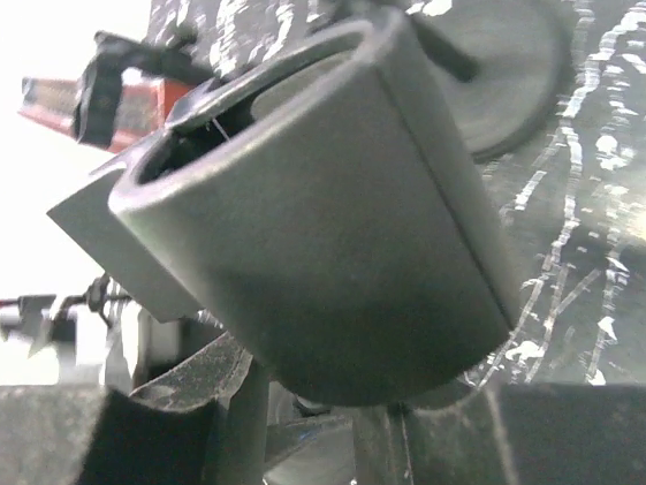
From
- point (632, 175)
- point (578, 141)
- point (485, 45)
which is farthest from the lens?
point (485, 45)

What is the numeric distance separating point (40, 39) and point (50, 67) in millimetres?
38

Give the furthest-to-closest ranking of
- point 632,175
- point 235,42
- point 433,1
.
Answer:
point 235,42 → point 433,1 → point 632,175

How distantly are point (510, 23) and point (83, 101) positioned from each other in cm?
27.3

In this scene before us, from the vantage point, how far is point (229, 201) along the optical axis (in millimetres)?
54

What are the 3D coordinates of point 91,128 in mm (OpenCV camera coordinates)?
(-147, -72, 283)

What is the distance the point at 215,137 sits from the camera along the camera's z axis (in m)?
0.096

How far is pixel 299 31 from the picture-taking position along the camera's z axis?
45.1 centimetres

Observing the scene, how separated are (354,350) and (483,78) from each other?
0.278 metres

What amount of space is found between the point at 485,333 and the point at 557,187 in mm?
249

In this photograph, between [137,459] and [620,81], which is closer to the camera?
[137,459]

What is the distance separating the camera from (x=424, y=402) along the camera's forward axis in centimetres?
6.8

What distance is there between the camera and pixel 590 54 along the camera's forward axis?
0.270 m

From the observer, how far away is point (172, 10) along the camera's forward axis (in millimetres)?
638

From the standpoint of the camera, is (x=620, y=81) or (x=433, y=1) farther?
(x=433, y=1)

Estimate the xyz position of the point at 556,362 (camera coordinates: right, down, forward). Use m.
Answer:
(0.142, 0.073, 0.274)

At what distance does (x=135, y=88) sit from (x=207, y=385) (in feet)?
1.654

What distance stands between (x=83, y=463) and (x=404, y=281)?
0.042 metres

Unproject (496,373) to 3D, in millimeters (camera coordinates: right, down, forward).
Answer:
(115, 87, 299)

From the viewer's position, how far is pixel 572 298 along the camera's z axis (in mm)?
270

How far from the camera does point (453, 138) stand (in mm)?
60

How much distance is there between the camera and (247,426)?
0.258 ft

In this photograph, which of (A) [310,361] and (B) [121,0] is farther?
(B) [121,0]
